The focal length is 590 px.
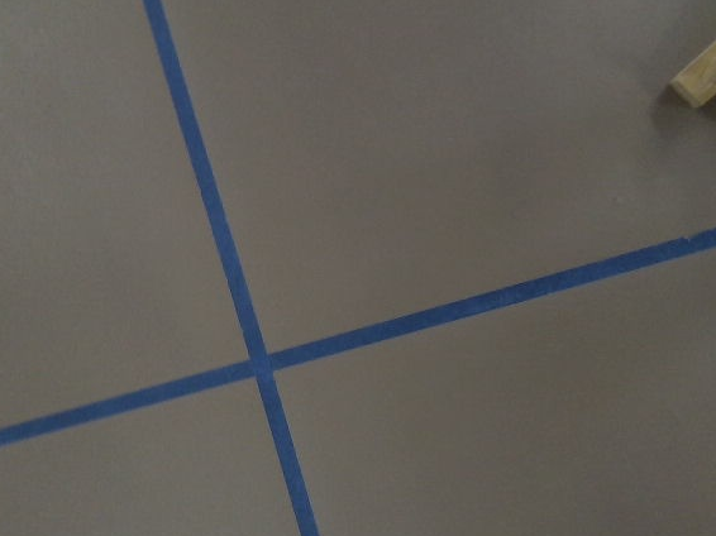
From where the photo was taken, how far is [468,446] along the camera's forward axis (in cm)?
31.6

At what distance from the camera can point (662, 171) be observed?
31.0cm

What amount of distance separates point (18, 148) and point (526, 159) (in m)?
0.29

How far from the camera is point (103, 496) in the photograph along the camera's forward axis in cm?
33.1

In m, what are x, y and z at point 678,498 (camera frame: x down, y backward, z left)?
(0.122, -0.307, -0.169)

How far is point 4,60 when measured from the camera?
0.34 metres

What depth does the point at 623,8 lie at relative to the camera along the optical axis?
313 millimetres

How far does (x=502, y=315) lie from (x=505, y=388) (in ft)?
0.13

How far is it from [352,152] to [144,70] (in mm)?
126

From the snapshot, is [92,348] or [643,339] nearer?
[643,339]

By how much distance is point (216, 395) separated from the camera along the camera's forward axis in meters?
0.33

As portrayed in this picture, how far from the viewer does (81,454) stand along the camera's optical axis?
332 millimetres

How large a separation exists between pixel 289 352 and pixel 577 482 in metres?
0.17

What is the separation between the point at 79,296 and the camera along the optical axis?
0.33 meters

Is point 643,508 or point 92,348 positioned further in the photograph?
point 92,348

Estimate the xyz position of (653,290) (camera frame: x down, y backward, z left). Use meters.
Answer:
(0.012, -0.309, -0.155)

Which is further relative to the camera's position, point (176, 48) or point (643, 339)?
point (176, 48)

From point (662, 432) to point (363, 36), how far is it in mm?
265

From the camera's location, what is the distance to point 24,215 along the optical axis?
336 mm

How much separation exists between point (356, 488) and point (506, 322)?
0.12 meters

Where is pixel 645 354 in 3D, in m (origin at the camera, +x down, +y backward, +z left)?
(0.046, -0.309, -0.151)
